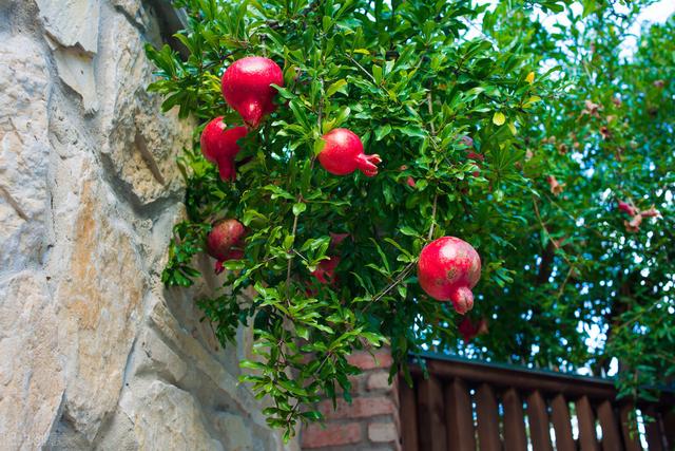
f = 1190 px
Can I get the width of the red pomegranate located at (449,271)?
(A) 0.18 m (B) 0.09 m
B
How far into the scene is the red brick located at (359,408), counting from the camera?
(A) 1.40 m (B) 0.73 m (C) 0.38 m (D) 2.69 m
D
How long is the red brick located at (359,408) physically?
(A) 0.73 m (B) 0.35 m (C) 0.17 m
C
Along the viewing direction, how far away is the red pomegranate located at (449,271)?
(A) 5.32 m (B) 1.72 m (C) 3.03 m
B
